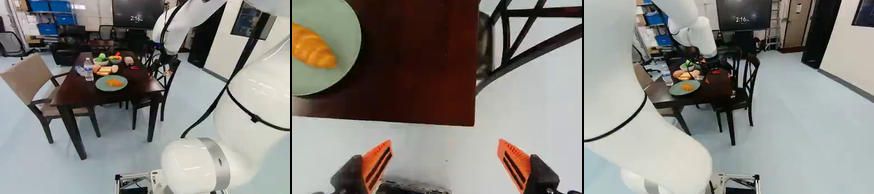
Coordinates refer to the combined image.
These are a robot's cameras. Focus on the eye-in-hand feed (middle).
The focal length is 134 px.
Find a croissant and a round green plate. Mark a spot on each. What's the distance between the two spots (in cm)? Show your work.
Croissant: pixel (310, 46), depth ≈ 26.4 cm
Round green plate: pixel (344, 35), depth ≈ 30.2 cm
Difference across the image ≈ 6.1 cm
Depth difference = 30.2 - 26.4 = 3.8 cm
Distance = √(difference across the image² + depth difference²) = √(6.1² + 3.8²) = 7.2 cm
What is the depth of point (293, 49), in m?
0.259
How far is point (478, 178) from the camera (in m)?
1.043
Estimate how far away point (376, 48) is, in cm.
32.0
